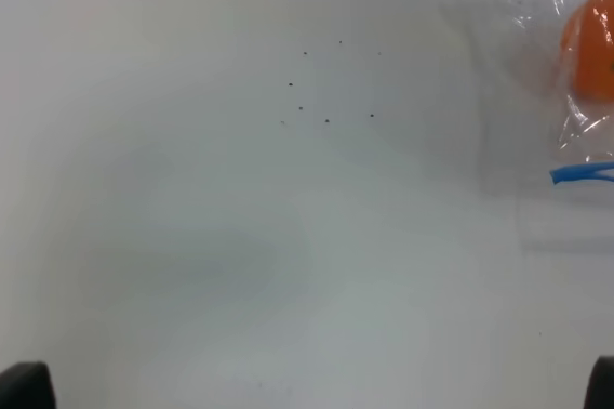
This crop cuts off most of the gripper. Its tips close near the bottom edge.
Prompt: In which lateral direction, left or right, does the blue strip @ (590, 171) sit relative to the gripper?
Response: right

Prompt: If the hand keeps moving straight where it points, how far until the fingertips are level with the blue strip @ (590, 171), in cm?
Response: 35.3

